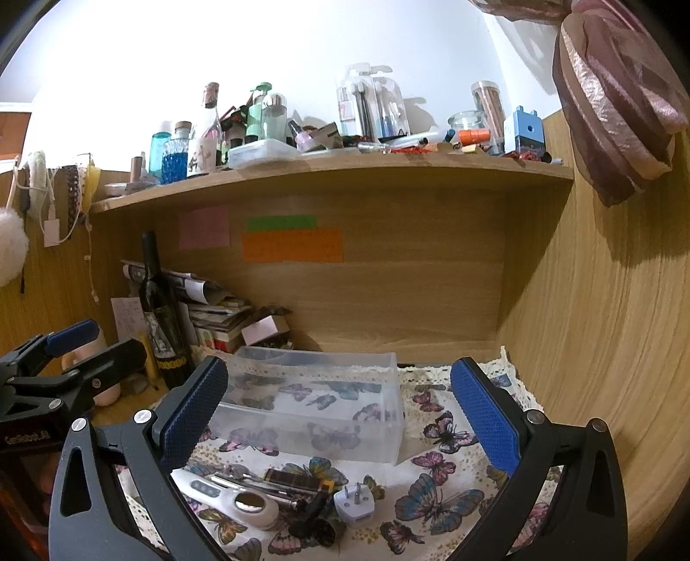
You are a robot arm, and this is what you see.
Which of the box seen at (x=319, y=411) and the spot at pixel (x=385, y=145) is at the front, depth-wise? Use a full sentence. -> For the box seen at (x=319, y=411) versus the spot at pixel (x=385, y=145), closer to the camera is the spot at pixel (x=385, y=145).
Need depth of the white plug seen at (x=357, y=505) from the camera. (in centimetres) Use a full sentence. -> Along the camera's viewing axis, the white plug seen at (x=357, y=505) is 18.9 centimeters out.
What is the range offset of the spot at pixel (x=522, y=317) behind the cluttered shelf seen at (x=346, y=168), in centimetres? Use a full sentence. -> Compared with the cluttered shelf seen at (x=346, y=168), the spot at pixel (x=522, y=317) is farther from the lens by 11.0 centimeters.
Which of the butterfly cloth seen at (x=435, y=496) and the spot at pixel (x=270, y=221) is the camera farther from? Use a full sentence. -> From the camera's viewpoint, the farther of the butterfly cloth seen at (x=435, y=496) and the spot at pixel (x=270, y=221) is the spot at pixel (x=270, y=221).
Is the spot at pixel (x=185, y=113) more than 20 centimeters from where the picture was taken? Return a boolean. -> true
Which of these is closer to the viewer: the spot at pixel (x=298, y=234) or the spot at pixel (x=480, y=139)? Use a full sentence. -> The spot at pixel (x=298, y=234) and the spot at pixel (x=480, y=139) differ in depth, and the closer of them is the spot at pixel (x=480, y=139).
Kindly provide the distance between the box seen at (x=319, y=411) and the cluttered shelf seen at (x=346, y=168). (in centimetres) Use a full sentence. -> The segment joining the box seen at (x=319, y=411) and the cluttered shelf seen at (x=346, y=168) has a length of 33.4 centimeters.
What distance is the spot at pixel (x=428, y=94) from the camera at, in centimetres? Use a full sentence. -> The picture puts the spot at pixel (x=428, y=94) at a depth of 40.5 centimeters.
